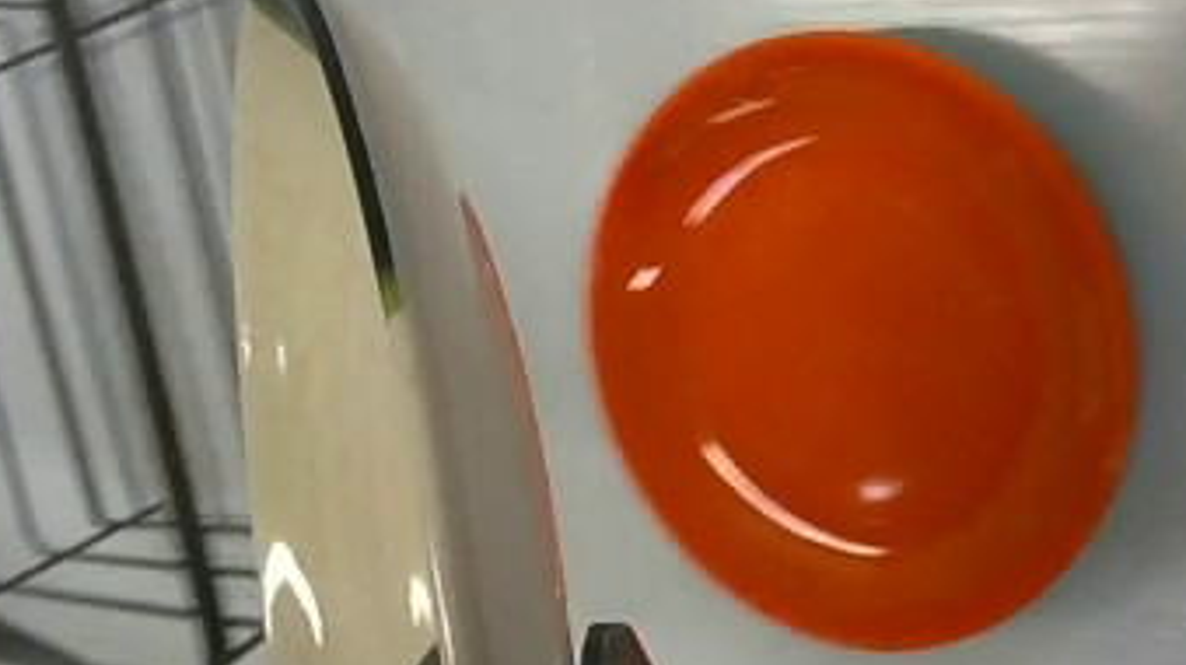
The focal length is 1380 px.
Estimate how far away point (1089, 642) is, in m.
0.330
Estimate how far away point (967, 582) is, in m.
0.336
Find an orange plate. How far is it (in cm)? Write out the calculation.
Pixel: (865, 313)
Endpoints: (724, 58), (1004, 618)
Span in the image = √((1004 - 724)² + (618 - 58)²) = 626 px
True span ≈ 15.1 cm
Depth = focal length · true span / span in the image = 1380 · 15.1 / 626 = 33.3 cm
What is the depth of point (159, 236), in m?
0.543
